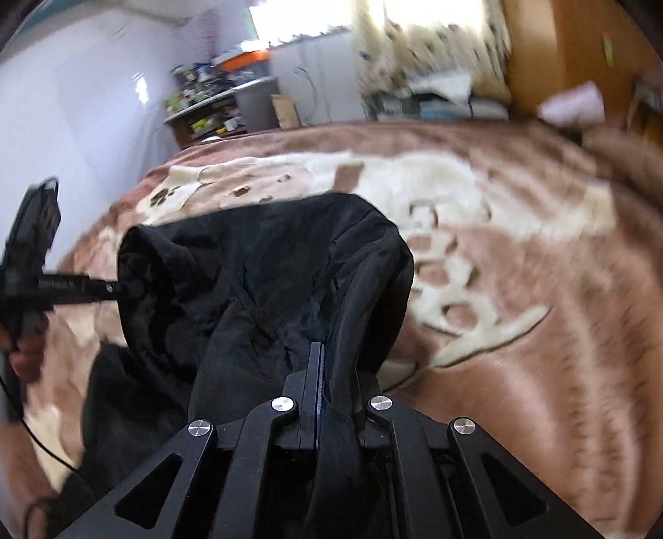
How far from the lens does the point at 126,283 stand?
0.650 ft

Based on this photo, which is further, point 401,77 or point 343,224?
point 401,77

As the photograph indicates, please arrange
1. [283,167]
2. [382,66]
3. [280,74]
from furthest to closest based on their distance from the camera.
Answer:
[280,74]
[382,66]
[283,167]

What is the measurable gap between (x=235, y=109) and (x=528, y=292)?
181.0cm

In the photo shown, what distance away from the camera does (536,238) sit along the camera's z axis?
1.113 feet

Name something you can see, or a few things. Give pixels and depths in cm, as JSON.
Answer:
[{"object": "blanket", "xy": [526, 305], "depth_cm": 26.7}, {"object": "cluttered shelf", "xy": [217, 108], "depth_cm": 149.6}, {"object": "garment", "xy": [264, 261], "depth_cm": 22.8}]

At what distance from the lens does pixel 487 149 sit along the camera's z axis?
566 millimetres

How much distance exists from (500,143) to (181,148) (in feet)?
6.51

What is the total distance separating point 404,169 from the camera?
550 mm

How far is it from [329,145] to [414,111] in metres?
0.74

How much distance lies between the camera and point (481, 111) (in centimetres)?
96.5

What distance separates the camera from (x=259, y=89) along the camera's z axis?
1.38 meters

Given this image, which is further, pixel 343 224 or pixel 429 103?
pixel 429 103

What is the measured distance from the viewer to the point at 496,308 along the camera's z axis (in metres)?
0.28

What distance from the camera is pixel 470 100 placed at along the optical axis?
3.297 ft

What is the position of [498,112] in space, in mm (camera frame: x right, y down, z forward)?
(788, -753, 928)

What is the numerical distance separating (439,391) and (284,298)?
0.17m

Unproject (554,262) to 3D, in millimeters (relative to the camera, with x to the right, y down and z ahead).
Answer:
(329, -16, 295)
